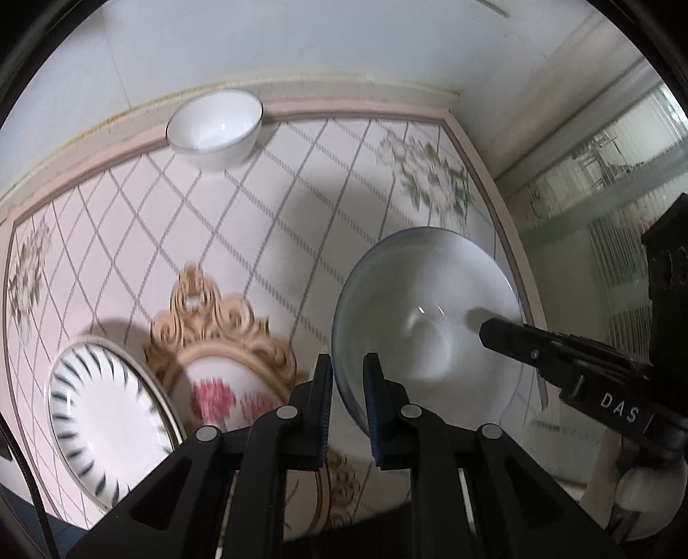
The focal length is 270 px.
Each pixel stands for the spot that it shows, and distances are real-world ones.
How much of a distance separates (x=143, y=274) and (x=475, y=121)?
23.22 inches

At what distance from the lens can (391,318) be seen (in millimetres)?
163

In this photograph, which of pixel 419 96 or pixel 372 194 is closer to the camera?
pixel 372 194

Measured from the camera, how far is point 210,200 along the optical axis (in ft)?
0.84

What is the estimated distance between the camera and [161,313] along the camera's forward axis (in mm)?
219

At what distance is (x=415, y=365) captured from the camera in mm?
162

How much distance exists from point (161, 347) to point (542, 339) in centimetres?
30.4

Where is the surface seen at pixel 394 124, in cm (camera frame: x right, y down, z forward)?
(7.5, -26.3, 34.7)

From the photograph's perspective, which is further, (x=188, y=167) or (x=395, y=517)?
(x=188, y=167)

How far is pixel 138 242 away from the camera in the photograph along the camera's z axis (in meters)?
0.23

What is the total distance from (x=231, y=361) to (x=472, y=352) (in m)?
0.20

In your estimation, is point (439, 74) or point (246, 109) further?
point (439, 74)

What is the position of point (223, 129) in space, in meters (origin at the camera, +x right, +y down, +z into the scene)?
(-0.152, -0.205, 0.259)

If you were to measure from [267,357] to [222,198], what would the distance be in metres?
0.18

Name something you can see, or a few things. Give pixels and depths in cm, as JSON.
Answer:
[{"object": "small white bowl", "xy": [214, 127], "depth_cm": 25.3}, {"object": "table", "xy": [258, 241], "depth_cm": 26.0}]

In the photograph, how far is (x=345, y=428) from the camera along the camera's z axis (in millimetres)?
239

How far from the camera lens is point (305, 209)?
0.916 feet

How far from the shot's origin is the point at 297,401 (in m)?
0.09
